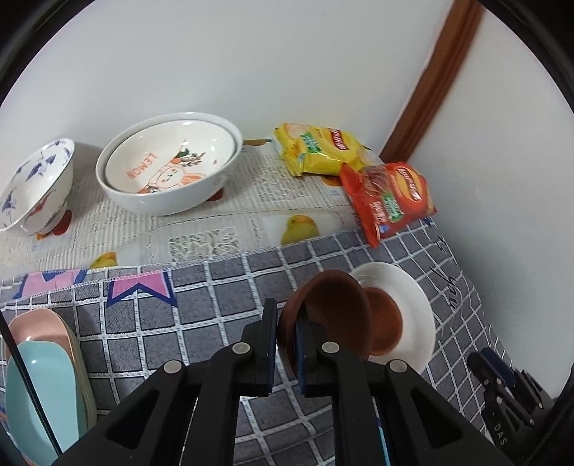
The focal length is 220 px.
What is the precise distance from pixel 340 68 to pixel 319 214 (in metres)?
0.299

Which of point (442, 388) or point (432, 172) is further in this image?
point (432, 172)

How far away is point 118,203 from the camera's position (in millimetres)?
192

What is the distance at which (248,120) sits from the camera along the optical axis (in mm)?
346

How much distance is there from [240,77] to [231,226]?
0.250 meters

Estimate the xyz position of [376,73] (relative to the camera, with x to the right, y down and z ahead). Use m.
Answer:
(0.194, -0.368, 0.321)

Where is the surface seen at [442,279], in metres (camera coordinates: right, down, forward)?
(0.253, 0.048, 0.284)

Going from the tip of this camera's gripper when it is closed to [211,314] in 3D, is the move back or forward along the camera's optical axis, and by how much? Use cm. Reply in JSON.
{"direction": "forward", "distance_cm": 6.9}

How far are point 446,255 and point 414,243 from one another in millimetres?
89

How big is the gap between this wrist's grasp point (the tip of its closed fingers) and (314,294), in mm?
20

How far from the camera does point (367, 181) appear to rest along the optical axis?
28.2 cm

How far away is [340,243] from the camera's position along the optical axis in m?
0.281

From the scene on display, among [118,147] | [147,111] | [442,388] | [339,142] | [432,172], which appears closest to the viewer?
[442,388]

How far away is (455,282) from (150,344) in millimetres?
426

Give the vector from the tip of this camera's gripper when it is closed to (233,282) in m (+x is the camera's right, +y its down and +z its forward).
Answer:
(-0.052, -0.001, 0.093)

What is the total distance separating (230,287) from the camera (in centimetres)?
21.9

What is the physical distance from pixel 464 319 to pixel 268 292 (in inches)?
12.78

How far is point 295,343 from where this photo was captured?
92 millimetres

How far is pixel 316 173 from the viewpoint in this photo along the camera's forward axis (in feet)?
1.179

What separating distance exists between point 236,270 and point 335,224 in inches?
5.88

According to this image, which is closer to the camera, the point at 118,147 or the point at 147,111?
the point at 118,147

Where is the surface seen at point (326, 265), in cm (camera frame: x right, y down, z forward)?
(5.1, 1.9, 25.9)

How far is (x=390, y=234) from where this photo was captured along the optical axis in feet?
0.949

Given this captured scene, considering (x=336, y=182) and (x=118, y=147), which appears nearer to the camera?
(x=118, y=147)

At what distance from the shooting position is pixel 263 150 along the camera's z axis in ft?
1.196

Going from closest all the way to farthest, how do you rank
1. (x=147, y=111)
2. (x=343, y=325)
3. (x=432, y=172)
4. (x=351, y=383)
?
(x=351, y=383)
(x=343, y=325)
(x=147, y=111)
(x=432, y=172)

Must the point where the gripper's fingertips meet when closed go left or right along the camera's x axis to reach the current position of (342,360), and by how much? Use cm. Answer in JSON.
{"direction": "right", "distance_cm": 2.1}
